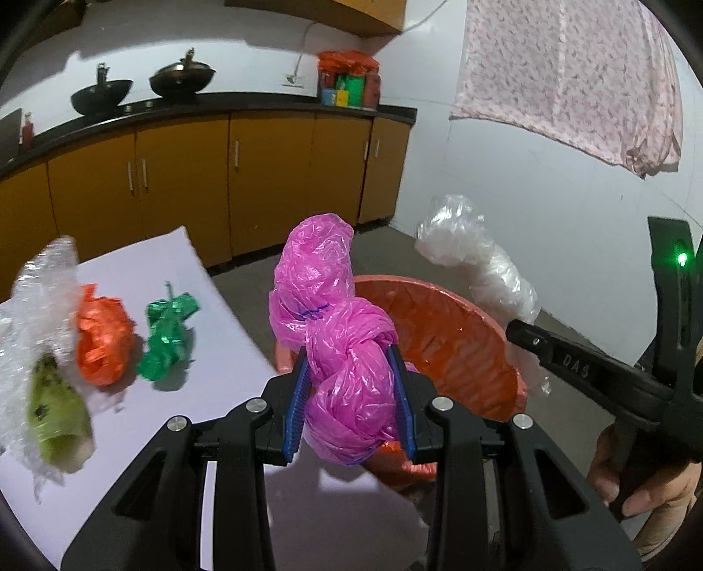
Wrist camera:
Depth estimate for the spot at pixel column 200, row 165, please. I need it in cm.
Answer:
84.5
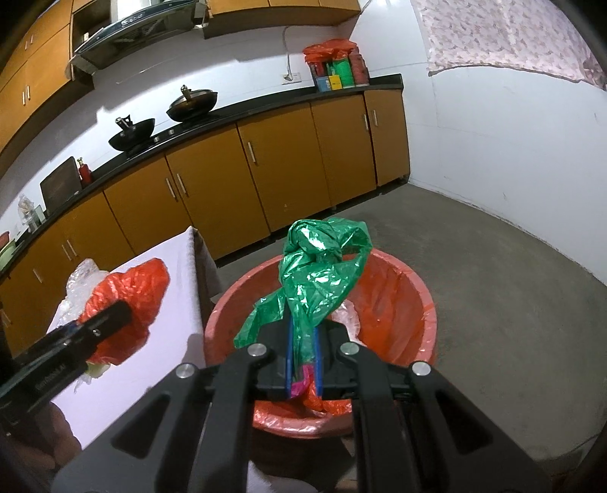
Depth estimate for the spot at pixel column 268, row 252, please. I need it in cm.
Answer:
130.3
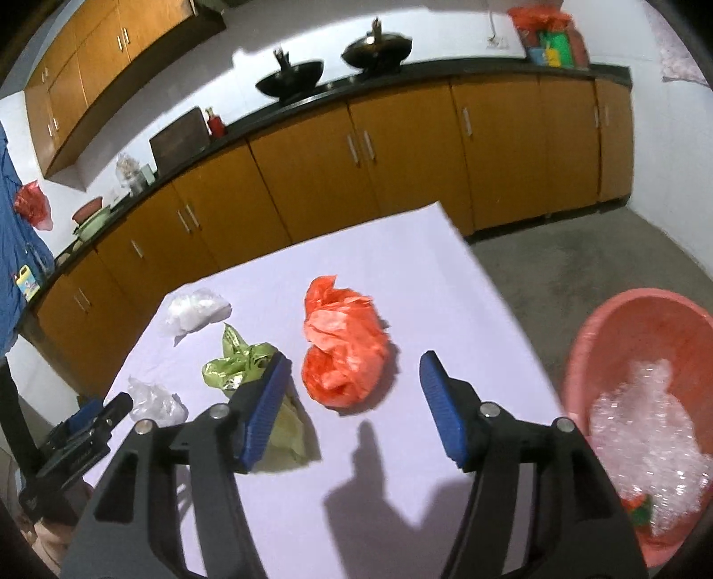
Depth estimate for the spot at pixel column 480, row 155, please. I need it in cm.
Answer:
87.4
